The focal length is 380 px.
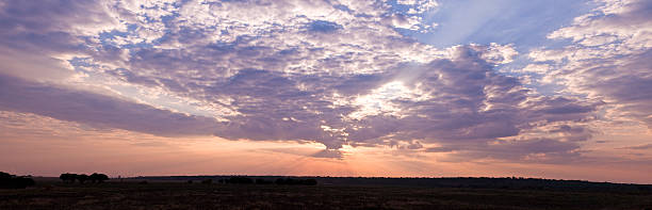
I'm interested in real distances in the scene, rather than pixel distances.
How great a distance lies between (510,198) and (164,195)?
191 ft

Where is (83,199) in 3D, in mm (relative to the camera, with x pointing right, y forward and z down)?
(-29224, 45844, 11433)

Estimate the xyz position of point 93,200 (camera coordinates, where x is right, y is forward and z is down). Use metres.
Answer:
(-27.55, 45.00, 11.35)

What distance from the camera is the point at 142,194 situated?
189 ft

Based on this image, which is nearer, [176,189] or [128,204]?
[128,204]

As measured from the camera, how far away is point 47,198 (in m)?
45.1

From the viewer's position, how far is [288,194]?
66.3 metres

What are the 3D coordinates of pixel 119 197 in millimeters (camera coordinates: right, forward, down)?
(-27313, 50375, 12280)

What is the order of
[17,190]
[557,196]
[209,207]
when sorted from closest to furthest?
[209,207], [17,190], [557,196]

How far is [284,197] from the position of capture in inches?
2261

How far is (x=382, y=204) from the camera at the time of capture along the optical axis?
1901 inches

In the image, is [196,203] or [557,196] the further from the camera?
[557,196]

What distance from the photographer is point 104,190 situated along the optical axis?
2611 inches

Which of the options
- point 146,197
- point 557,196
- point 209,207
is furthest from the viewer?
point 557,196

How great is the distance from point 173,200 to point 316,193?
29554 mm

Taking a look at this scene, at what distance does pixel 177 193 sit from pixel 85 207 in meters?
24.4

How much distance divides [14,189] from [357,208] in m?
62.9

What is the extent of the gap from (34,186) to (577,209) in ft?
314

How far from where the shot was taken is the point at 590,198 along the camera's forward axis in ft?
231

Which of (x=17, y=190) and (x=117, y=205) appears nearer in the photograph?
(x=117, y=205)

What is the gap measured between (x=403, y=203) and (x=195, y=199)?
90.4 feet

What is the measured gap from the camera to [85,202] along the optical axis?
1697 inches

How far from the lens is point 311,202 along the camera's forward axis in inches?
1945
